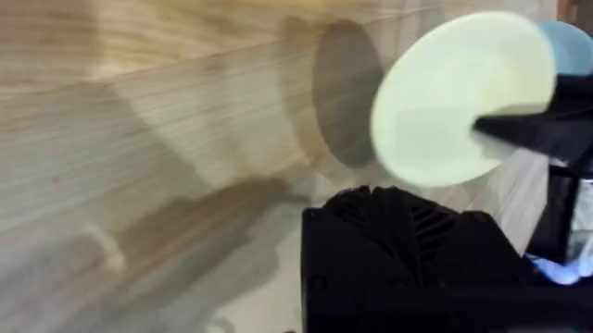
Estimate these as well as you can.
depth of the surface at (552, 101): 0.22 metres.
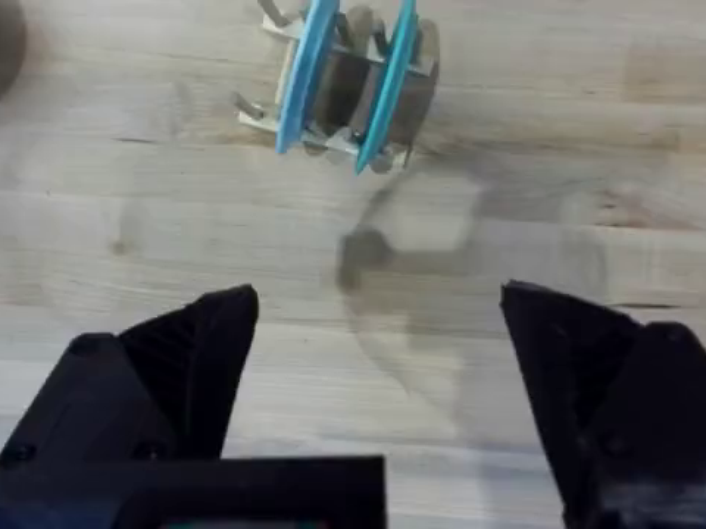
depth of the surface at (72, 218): 0.43 metres.
